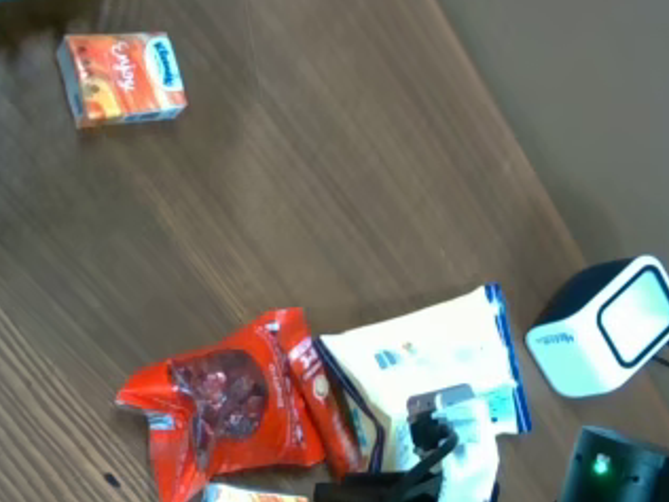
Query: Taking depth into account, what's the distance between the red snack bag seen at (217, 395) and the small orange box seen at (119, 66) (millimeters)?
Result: 217
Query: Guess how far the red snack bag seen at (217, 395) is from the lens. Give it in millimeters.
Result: 426
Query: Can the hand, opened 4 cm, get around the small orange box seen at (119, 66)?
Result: Nope
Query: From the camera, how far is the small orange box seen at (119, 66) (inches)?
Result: 17.2
